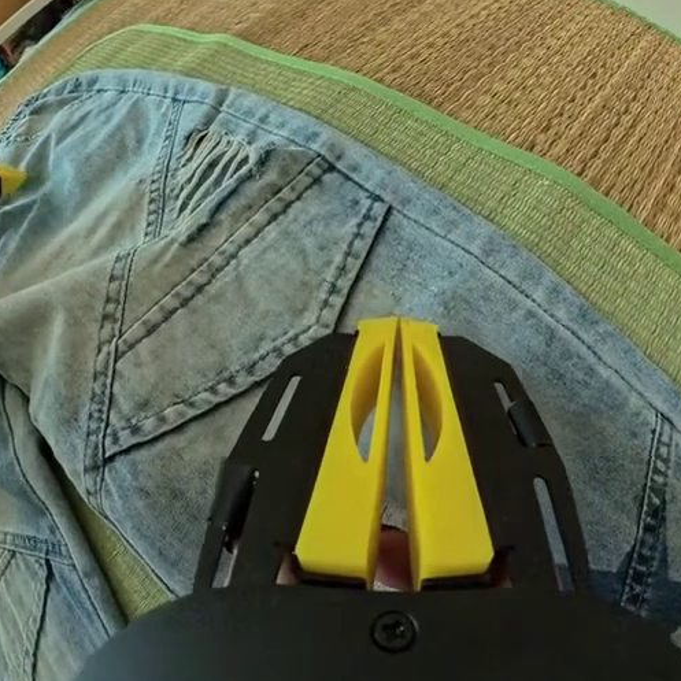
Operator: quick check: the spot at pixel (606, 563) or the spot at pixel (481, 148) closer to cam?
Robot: the spot at pixel (606, 563)
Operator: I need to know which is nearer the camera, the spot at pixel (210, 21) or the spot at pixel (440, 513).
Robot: the spot at pixel (440, 513)
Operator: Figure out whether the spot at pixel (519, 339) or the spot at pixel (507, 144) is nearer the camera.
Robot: the spot at pixel (519, 339)
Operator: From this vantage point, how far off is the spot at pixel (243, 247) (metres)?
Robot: 0.231 m
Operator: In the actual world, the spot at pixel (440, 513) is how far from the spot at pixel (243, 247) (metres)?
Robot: 0.203 m
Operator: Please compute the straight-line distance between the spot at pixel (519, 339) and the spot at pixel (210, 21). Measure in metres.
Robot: 0.492 m
